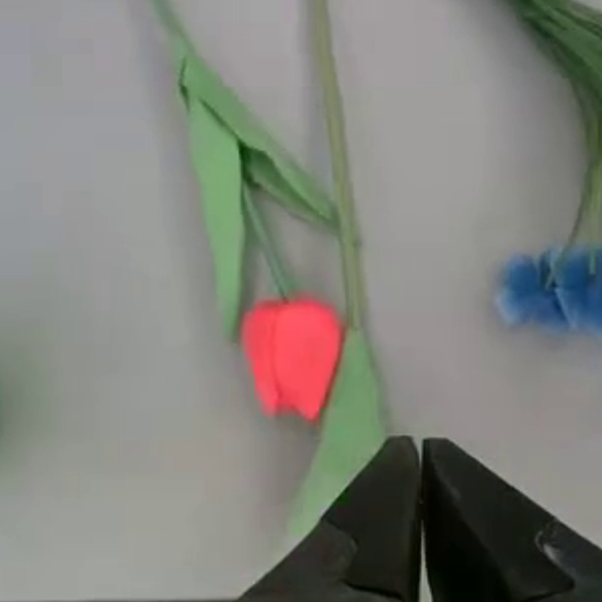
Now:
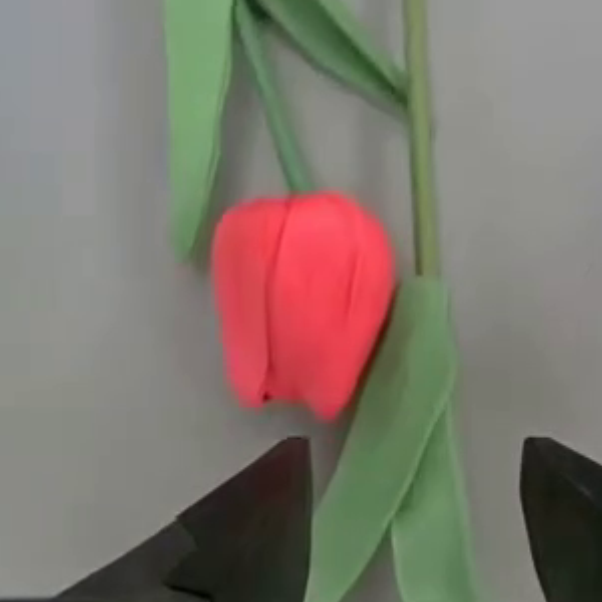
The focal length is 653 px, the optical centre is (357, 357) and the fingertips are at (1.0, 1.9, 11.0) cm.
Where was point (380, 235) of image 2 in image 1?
[330, 317]
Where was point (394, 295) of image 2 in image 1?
[341, 346]
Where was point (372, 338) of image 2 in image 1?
[330, 373]
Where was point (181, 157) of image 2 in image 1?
[222, 283]
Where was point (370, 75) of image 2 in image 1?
[316, 216]
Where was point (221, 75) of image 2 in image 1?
[240, 234]
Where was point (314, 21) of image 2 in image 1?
[285, 189]
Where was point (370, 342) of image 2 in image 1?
[329, 376]
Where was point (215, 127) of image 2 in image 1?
[239, 265]
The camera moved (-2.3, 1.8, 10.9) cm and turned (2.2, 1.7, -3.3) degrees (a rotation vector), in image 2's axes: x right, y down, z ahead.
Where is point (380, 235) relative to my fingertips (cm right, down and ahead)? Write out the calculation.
Same point in image 1: (330, 317)
Lens distortion: small
With the camera's turn undone = (330, 317) rotated by (-2.2, -1.7, 3.3) degrees = (312, 340)
Disparity in y = 340 - 235 = 105 px
Pixels from centre = 340 - 357 = -17 px
Depth = (focal length × move down - pixels from centre × move ahead) / disparity = (653 × 1.8 - (-17) × 10.9) / 105 = (1175.4 - (-185.3)) / 105 = 1360.7 / 105 = 13.0 cm
Right of the camera = (x - centre x) × depth / focal length = (380 - 357) × 13.0 / 653 = 0.5 cm
Down from the camera = (y - centre y) × depth / focal length = (235 - 357) × 13.0 / 653 = -2.4 cm
From the fingertips = (right, down, depth) - fingertips = (0.5, -2.4, 13.0) - (1.0, 1.9, 11.0) = (-0.5, -4.3, 2.0) cm
If I closed now, would that point be between the fingertips? no
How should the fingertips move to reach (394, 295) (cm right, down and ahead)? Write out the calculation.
Same point in image 1: (341, 346)
Lens distortion: small
With the camera's turn undone = (341, 346) rotated by (-2.2, -1.7, 3.3) degrees = (322, 370)
Disparity in y = 370 - 295 = 75 px
Pixels from centre = 370 - 357 = 13 px
Depth = (focal length × move down - pixels from centre × move ahead) / disparity = (653 × 1.8 - 13 × 10.9) / 75 = (1175.4 - 141.7) / 75 = 1033.7 / 75 = 13.8 cm
Right of the camera = (x - centre x) × depth / focal length = (394 - 357) × 13.8 / 653 = 0.8 cm
Down from the camera = (y - centre y) × depth / focal length = (295 - 357) × 13.8 / 653 = -1.3 cm
From the fingertips = (right, down, depth) - fingertips = (0.8, -1.3, 13.8) - (1.0, 1.9, 11.0) = (-0.2, -3.2, 2.8) cm
If I closed now, would that point be between the fingertips? no
